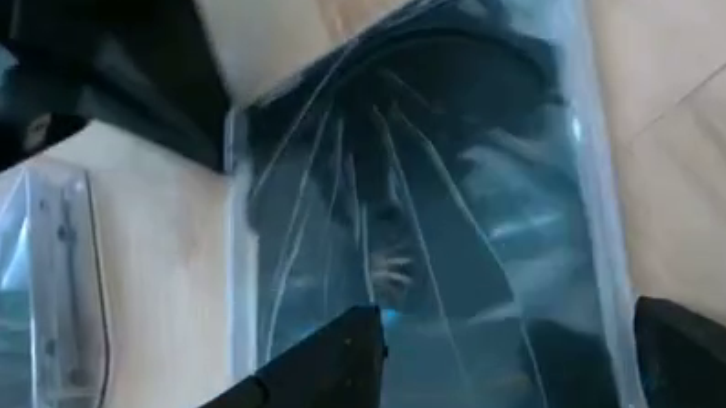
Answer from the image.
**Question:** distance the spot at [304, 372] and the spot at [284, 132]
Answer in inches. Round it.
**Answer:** 4 inches

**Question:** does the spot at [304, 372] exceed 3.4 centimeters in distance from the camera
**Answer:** yep

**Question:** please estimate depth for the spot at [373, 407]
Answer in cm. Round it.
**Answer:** 10 centimeters

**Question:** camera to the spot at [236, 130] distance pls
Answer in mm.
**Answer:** 197 millimeters

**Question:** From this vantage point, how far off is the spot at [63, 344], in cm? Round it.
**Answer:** 24 centimeters

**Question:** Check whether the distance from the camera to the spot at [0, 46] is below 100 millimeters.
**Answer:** nope

